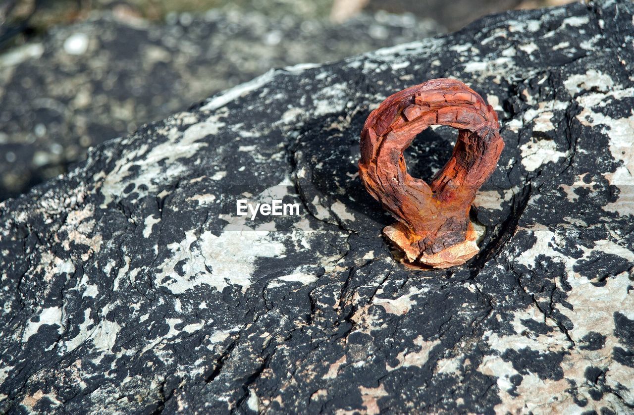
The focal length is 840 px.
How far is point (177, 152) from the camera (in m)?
0.726
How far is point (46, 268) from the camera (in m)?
0.676
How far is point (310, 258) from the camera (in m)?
0.648
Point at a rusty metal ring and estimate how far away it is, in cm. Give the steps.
Location: (449, 187)
Edge pixels: (428, 265), (432, 79)
Apparent size = √((432 - 428)² + (265 - 79)²) = 186 px
Real size ≈ 13.0 cm
Depth = focal length × real size / apparent size = 840 × 13.0 / 186 = 58.7 cm
